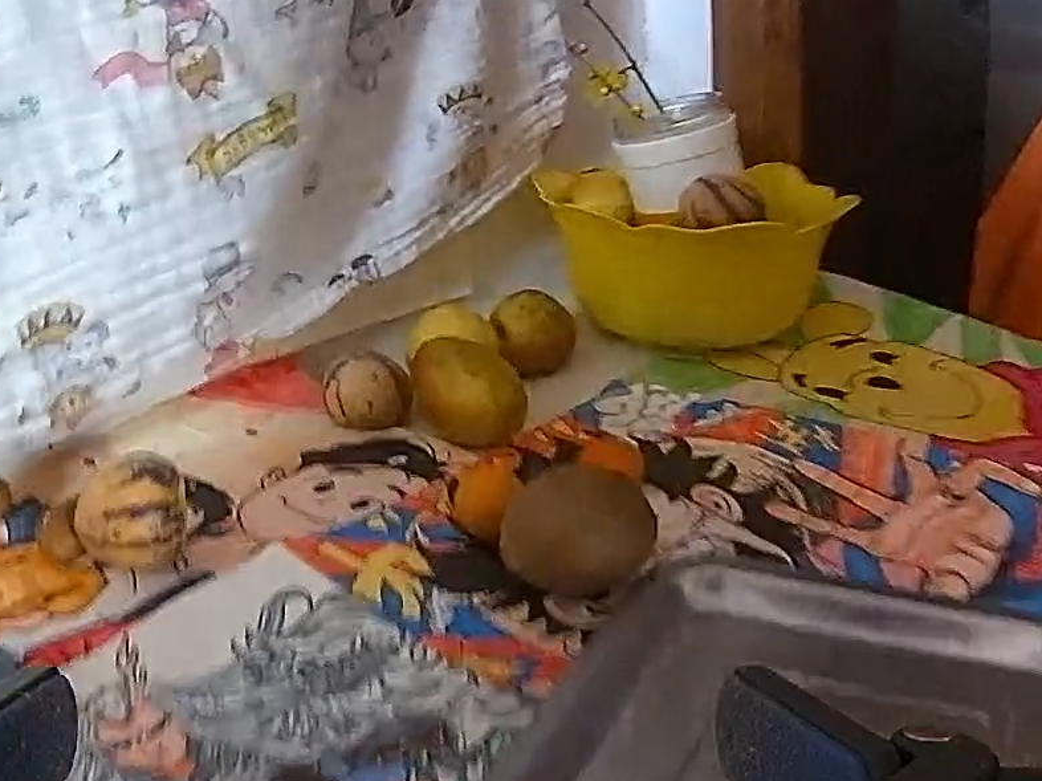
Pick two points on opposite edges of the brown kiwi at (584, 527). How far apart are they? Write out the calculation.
Physical size ≈ 6.4 cm
Opposite edges: (507, 570), (646, 494)
Size in the image = sqrt((646 - 507)^2 + (570 - 494)^2) = 158 px
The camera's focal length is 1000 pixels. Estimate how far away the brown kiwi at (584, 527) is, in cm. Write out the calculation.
Depth = focal length * physical size / size in the image = 1000 * 6.4 / 158 = 40.5 cm
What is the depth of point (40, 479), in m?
0.495
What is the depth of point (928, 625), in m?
0.339
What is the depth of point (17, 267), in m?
0.422
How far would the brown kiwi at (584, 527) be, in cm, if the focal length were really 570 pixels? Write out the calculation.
Depth = focal length * physical size / size in the image = 570 * 6.4 / 158 = 23.1 cm
